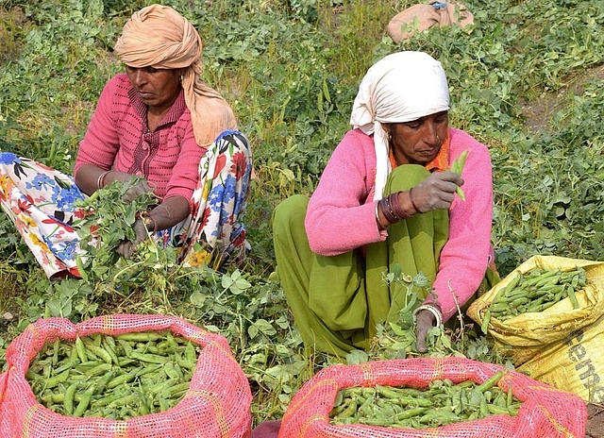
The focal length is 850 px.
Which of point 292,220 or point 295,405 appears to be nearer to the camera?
point 295,405

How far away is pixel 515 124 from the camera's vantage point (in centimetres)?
541

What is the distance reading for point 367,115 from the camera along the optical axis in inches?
118

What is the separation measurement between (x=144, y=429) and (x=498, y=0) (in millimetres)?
5556

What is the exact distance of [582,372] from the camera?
2793mm

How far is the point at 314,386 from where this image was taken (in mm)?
2338

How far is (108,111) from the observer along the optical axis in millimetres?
3709

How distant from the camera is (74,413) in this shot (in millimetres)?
2236

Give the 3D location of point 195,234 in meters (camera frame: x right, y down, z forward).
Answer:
(-0.44, 0.07, 3.58)

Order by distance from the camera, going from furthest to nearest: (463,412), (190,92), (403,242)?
(190,92)
(403,242)
(463,412)

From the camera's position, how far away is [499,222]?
4.15m

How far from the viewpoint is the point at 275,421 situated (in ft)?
9.09

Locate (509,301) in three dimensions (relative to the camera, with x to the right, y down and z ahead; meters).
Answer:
(0.68, 0.27, 2.80)

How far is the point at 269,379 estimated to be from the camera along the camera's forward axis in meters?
2.98

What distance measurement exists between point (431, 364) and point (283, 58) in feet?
13.1

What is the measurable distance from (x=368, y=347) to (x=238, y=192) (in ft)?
2.95

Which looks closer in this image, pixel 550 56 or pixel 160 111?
pixel 160 111

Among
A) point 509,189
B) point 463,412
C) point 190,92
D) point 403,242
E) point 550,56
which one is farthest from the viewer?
point 550,56

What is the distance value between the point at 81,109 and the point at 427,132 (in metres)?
3.29

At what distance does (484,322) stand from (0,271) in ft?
7.15

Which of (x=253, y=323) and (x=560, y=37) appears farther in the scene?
(x=560, y=37)

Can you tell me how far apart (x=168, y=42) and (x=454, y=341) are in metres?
1.64

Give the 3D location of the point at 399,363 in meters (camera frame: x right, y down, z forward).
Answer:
(0.28, 0.41, 2.41)
